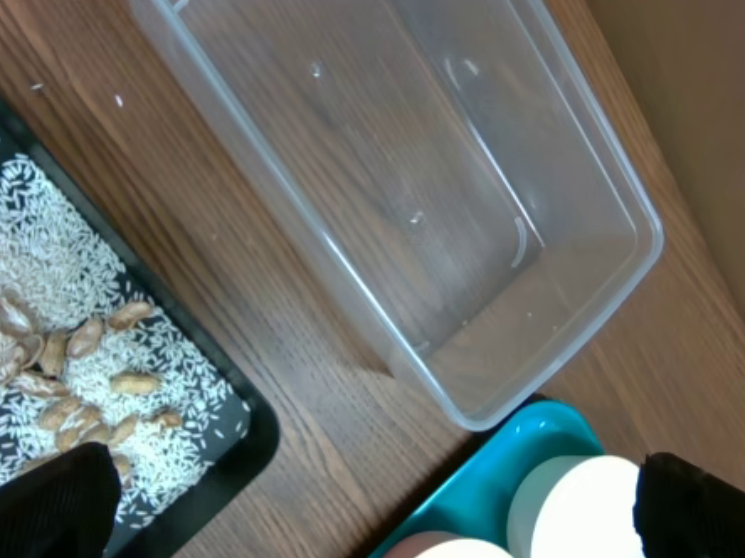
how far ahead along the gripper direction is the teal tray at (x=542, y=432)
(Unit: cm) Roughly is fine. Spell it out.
Twenty-five centimetres
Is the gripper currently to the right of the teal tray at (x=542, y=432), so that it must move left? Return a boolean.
False
